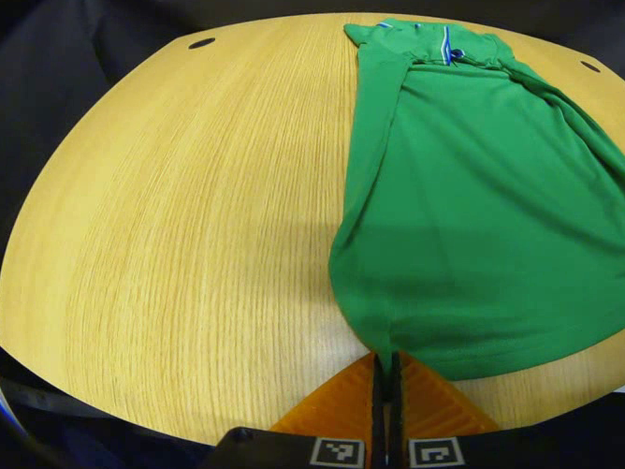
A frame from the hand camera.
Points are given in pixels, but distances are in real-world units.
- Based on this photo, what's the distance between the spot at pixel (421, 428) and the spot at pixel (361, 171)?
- 157 mm
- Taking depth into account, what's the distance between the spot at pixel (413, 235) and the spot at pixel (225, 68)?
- 328 mm
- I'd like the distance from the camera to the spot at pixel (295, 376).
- 125 mm
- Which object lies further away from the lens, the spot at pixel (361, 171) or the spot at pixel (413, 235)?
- The spot at pixel (361, 171)
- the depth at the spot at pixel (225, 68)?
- 310 mm
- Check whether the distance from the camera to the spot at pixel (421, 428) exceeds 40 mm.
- Yep
